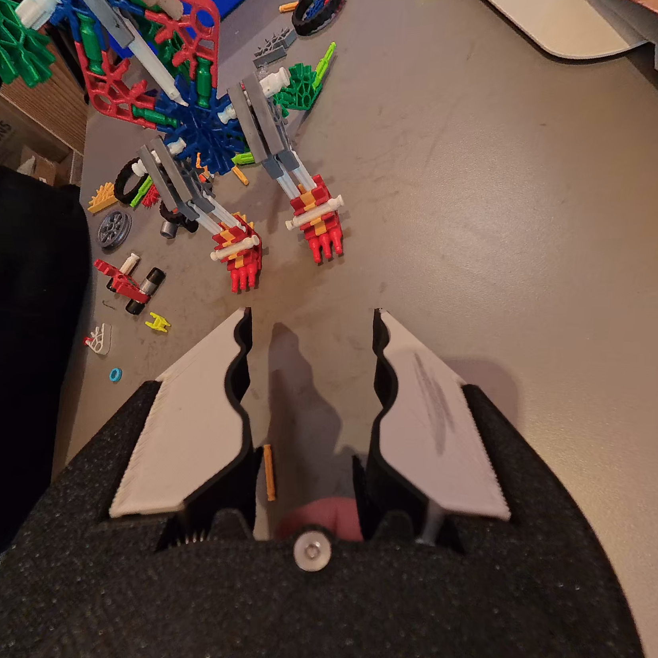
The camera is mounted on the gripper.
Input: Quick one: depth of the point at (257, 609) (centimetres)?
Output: 4.2 cm
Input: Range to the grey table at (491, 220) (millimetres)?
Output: 151 mm
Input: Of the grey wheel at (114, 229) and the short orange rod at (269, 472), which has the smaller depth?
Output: the short orange rod
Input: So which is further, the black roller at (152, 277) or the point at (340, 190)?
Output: the black roller at (152, 277)
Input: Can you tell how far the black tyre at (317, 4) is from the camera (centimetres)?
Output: 25.4 cm
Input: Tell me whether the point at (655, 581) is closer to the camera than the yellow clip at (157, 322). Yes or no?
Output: yes
